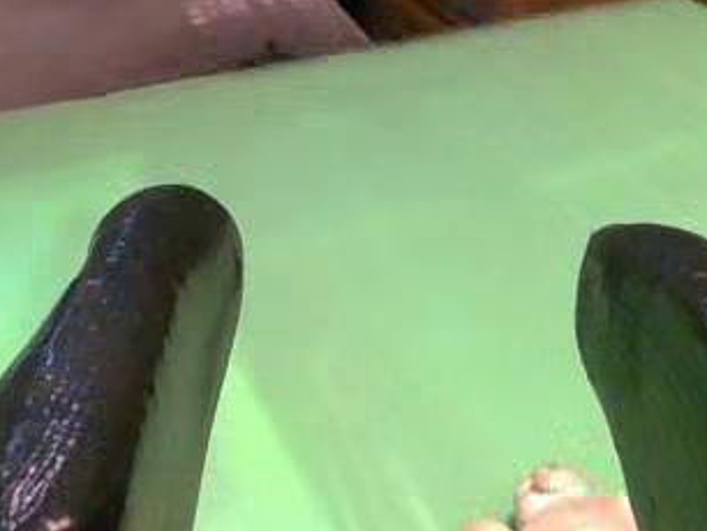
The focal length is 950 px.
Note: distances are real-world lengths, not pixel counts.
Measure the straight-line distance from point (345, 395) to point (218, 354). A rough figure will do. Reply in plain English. They're about 23 cm apart.
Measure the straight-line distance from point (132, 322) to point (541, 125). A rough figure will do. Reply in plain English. They're about 43 cm apart.
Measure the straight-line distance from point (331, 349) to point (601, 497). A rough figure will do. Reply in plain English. They're about 11 cm apart.
